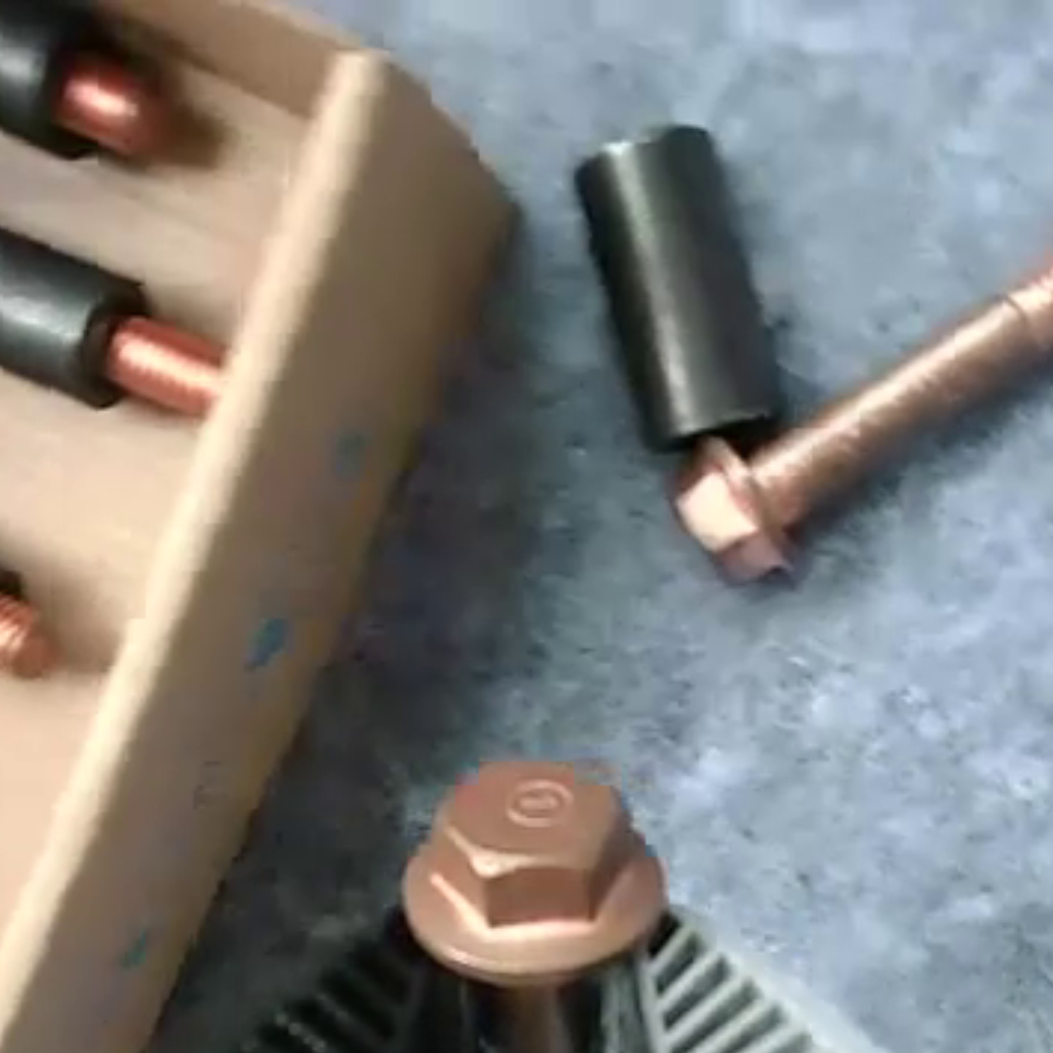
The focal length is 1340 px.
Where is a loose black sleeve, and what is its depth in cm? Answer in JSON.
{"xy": [679, 284], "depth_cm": 15.7}
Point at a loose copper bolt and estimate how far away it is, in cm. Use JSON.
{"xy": [977, 340], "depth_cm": 15.7}
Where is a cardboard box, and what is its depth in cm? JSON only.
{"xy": [263, 596], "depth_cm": 15.1}
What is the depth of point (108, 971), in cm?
16.1
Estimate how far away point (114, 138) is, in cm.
17.1
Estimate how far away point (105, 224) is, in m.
0.18
